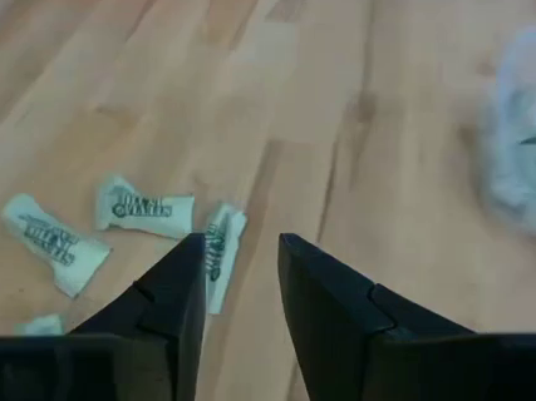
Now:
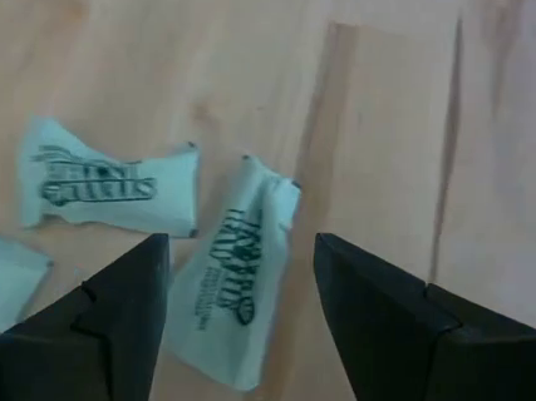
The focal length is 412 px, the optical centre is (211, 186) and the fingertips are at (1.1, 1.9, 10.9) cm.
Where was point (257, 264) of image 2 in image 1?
[222, 252]
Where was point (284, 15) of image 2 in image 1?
[244, 133]
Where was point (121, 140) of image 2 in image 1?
[151, 188]
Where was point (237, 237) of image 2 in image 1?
[213, 237]
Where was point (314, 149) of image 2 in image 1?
[255, 200]
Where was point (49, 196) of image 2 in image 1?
[116, 211]
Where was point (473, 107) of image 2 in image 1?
[340, 182]
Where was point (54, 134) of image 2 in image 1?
[119, 181]
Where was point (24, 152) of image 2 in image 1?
[102, 189]
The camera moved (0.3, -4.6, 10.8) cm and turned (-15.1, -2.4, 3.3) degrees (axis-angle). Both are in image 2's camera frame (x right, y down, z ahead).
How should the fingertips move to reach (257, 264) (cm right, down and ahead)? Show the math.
Match in image 1: (222, 252)
Lens distortion: small
Without the rotation = (222, 252) rotated by (15.1, 2.4, -3.3) degrees = (240, 142)
Disparity in y = 142 - 264 = -122 px
Pixels from centre = 142 - 186 = -44 px
Depth = (focal length × move down - pixels from centre × move ahead) / disparity = (412 × (-4.6) - (-44) × 10.8) / (-122) = (-1895.2 - (-475.2)) / (-122) = -1420 / (-122) = 11.6 cm
Right of the camera = (x - centre x) × depth / focal length = (257 - 211) × 11.6 / 412 = 1.3 cm
Down from the camera = (y - centre y) × depth / focal length = (264 - 186) × 11.6 / 412 = 2.2 cm
From the fingertips = (right, down, depth) - fingertips = (1.3, 2.2, 11.6) - (1.1, 1.9, 10.9) = (0.2, 0.3, 0.7) cm
Between the fingers? maybe
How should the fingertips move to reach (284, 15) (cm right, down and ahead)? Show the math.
Match in image 1: (244, 133)
Lens distortion: small
Without the rotation = (244, 133) rotated by (15.1, 2.4, -3.3) degrees = (258, 13)
Disparity in x = 258 - 284 = -26 px
Pixels from centre = 258 - 211 = 47 px
Depth = (focal length × move right - pixels from centre × move ahead) / disparity = (412 × 0.3 - 47 × 10.8) / (-26) = (123.6 - 507.6) / (-26) = -384 / (-26) = 14.8 cm
Right of the camera = (x - centre x) × depth / focal length = (284 - 211) × 14.8 / 412 = 2.6 cm
Down from the camera = (y - centre y) × depth / focal length = (15 - 186) × 14.8 / 412 = -6.1 cm
From the fingertips = (right, down, depth) - fingertips = (2.6, -6.1, 14.8) - (1.1, 1.9, 10.9) = (1.5, -8.0, 3.9) cm
Between the fingers? no
